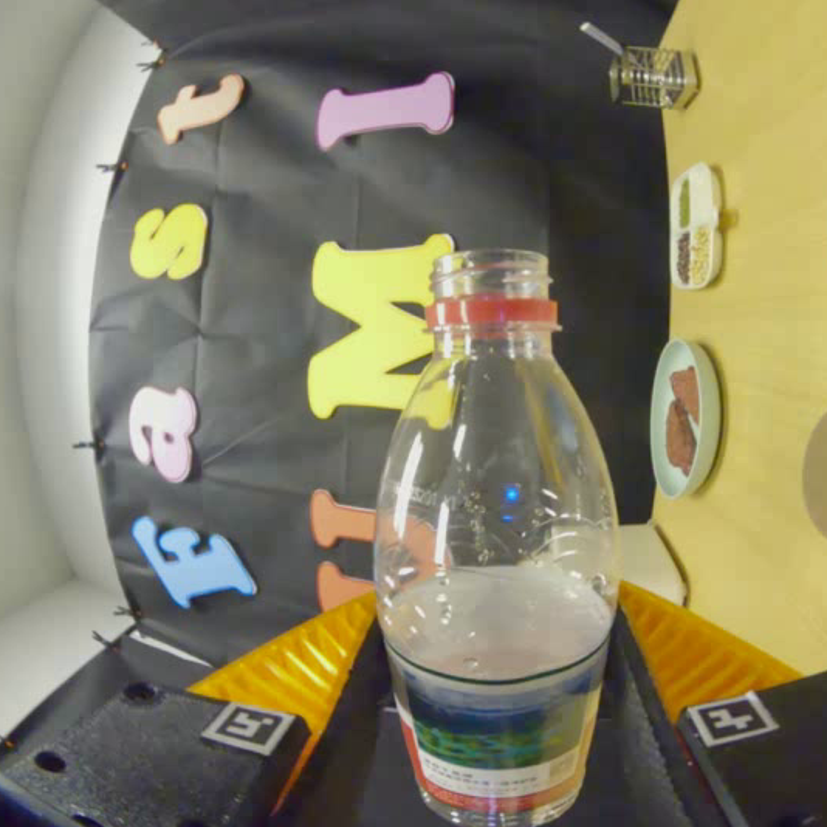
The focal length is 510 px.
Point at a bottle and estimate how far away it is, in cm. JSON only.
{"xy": [493, 530], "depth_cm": 9.8}
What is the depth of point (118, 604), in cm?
112.1
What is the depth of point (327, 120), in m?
0.86
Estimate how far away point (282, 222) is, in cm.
90.4
